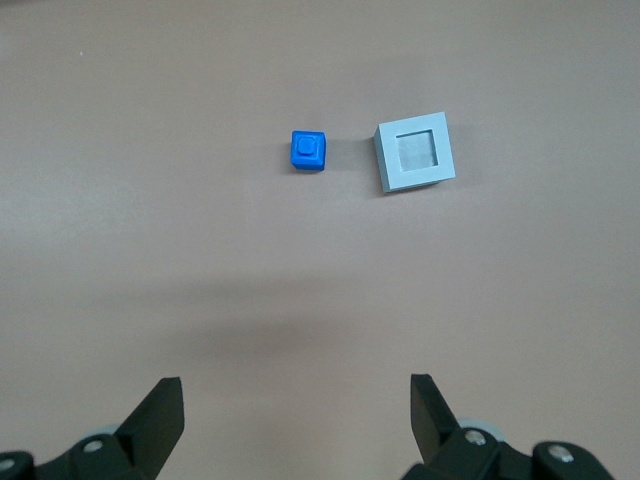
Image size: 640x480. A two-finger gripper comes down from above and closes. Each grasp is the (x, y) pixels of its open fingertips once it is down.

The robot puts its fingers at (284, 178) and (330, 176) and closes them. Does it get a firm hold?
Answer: No

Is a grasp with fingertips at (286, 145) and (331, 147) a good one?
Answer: Yes

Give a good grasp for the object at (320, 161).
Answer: [[285, 151], [332, 153]]

